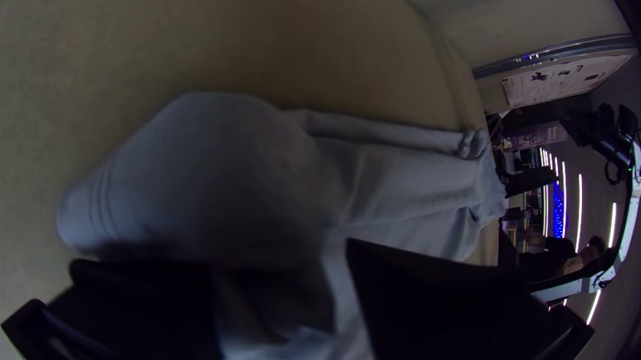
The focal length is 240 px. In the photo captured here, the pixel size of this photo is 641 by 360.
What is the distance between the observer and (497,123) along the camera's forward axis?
7.445ft

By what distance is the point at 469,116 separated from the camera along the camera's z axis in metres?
0.46

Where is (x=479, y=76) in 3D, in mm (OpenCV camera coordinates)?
(648, -410, 756)

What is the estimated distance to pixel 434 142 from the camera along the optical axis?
0.810 ft

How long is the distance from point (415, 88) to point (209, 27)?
233 mm

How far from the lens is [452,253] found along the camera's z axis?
0.24 metres

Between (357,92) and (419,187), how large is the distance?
0.306 ft

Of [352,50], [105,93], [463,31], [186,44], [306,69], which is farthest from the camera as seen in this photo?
[463,31]

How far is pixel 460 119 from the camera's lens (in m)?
0.39

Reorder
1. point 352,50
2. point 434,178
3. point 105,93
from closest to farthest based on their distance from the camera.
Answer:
point 105,93 → point 352,50 → point 434,178

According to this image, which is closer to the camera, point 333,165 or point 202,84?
point 202,84

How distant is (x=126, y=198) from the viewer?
6.8 cm

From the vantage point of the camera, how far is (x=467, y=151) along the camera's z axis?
32.0cm

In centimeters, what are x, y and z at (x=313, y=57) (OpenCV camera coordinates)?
(-0.4, -8.4, 15.2)

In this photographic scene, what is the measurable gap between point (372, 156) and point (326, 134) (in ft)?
0.12

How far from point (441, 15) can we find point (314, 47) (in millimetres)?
428

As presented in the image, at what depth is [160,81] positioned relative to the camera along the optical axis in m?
0.09

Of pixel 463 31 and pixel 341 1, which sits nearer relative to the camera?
pixel 341 1

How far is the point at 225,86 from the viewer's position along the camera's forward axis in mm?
110

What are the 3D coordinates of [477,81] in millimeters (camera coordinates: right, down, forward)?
(679, -415, 815)

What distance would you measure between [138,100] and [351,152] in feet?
0.39

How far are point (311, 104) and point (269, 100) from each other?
0.099ft

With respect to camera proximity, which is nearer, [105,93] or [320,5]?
[105,93]
